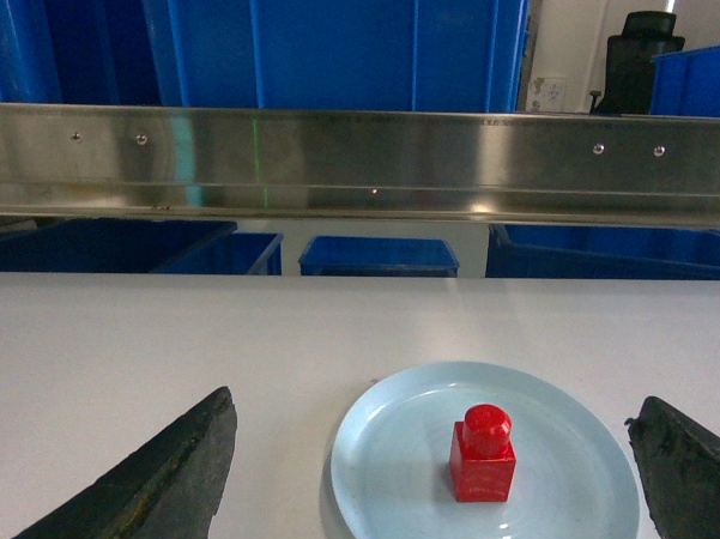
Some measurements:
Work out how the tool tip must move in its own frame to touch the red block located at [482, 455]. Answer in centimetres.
right 4.0, down 14.9, forward 11.9
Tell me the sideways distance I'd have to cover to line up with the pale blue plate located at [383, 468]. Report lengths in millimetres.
left 18
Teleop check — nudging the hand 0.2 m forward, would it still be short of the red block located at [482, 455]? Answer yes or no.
no
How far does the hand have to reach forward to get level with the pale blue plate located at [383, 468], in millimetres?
138
